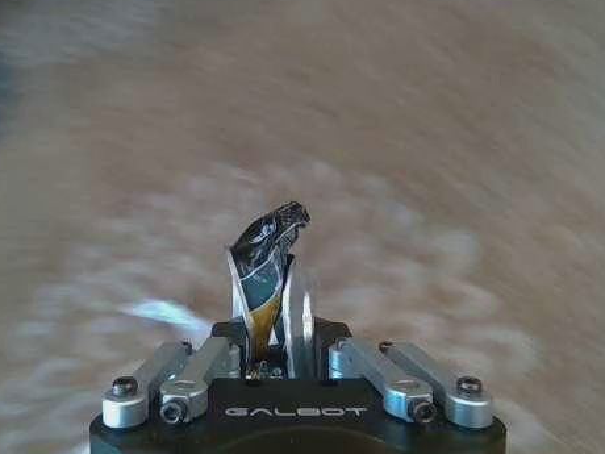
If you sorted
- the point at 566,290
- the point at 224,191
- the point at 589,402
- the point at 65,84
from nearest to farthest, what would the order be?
the point at 589,402 < the point at 566,290 < the point at 224,191 < the point at 65,84

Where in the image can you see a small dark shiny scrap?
(266, 245)

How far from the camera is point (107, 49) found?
614 millimetres

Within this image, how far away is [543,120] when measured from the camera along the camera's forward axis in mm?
488

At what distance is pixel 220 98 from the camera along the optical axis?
0.55 m

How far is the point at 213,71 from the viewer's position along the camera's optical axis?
571 millimetres

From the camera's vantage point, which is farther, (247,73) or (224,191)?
(247,73)

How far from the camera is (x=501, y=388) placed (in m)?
0.37

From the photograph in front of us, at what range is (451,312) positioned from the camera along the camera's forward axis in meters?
0.40

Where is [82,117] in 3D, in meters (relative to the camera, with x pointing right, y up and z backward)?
(-0.249, 0.123, -0.557)

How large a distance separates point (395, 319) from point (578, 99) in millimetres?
280

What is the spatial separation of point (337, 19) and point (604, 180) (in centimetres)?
32.5

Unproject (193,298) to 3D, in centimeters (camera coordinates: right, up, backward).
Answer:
(-9.1, -6.0, -42.7)

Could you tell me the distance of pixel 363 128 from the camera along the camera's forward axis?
50.6 centimetres

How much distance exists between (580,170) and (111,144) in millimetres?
447

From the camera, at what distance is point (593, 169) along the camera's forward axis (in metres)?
0.46

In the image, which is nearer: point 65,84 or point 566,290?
point 566,290

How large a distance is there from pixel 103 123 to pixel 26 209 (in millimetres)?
126
